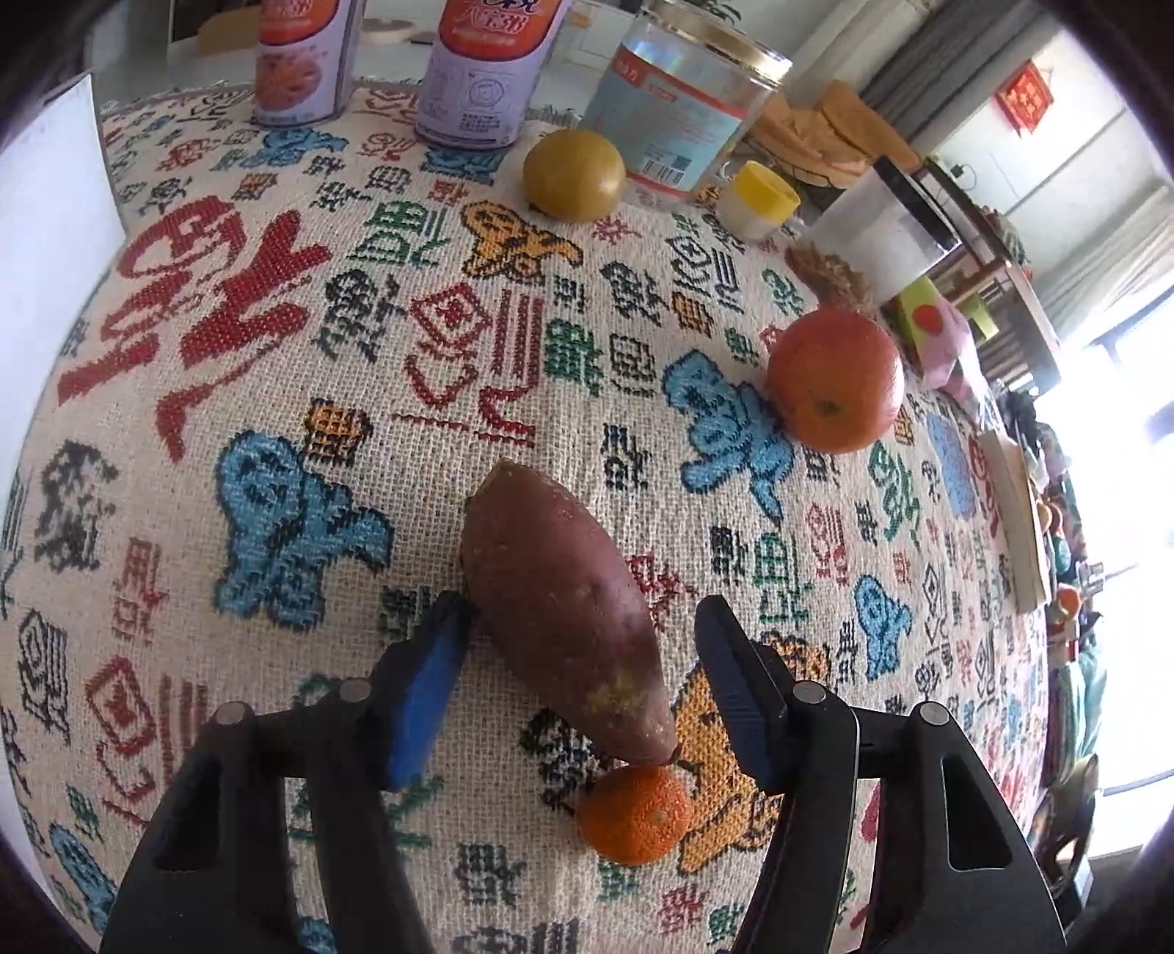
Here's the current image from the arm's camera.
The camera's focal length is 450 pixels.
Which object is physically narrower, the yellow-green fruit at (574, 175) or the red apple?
yellow-green fruit
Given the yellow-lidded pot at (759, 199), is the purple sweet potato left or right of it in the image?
left
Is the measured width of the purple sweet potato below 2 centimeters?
no
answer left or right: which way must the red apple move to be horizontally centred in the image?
left
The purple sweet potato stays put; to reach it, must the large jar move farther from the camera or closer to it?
closer
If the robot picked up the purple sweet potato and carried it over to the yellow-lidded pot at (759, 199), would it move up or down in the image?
up
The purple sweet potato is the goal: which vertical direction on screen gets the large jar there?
down
